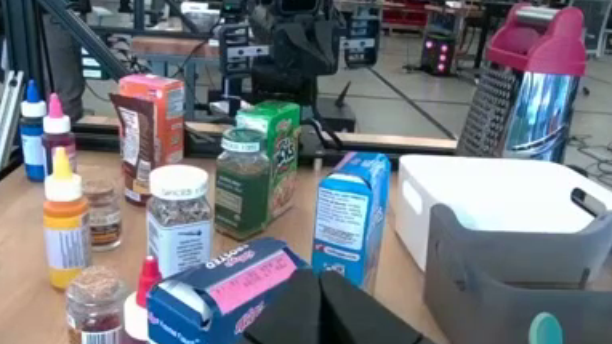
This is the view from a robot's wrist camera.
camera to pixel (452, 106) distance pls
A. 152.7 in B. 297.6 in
A
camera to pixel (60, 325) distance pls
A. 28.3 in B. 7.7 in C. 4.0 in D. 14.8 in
D
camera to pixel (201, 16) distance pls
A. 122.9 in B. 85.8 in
B
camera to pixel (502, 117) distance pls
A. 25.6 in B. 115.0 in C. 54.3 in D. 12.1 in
A
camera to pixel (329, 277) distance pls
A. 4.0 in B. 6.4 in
A
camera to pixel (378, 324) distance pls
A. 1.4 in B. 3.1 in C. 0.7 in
B
